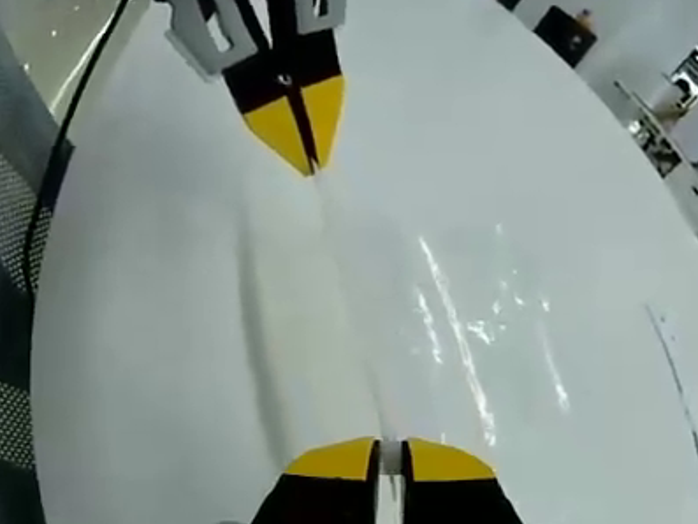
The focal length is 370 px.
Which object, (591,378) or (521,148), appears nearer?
(591,378)

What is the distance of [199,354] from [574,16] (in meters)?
2.852

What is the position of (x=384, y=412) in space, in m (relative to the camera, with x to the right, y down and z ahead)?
(0.018, 0.083, 0.190)

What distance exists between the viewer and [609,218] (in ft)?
1.389

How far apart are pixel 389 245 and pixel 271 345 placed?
11.0 cm

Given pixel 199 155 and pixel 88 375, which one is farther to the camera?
pixel 199 155

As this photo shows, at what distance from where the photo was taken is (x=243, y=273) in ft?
0.676

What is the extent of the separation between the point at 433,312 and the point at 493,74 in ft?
1.632

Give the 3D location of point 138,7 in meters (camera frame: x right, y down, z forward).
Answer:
(-0.269, -0.302, 0.315)

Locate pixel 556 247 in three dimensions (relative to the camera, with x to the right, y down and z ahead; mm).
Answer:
(208, -14, 331)

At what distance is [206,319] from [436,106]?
1.116ft

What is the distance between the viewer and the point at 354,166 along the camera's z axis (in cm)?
28.4

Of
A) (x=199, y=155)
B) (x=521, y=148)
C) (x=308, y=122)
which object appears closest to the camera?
(x=308, y=122)

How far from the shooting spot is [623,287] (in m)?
0.347

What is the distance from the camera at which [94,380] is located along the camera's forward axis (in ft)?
0.475

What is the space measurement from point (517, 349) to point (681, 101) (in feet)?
8.346

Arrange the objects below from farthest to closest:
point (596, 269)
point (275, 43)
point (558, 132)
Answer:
point (558, 132), point (596, 269), point (275, 43)

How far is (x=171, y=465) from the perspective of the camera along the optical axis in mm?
140

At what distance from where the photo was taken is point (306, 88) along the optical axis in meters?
0.146

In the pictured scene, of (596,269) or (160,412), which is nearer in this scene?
(160,412)

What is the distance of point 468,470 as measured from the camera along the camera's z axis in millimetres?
81

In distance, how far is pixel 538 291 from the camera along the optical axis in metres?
0.286

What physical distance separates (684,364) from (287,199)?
0.526m
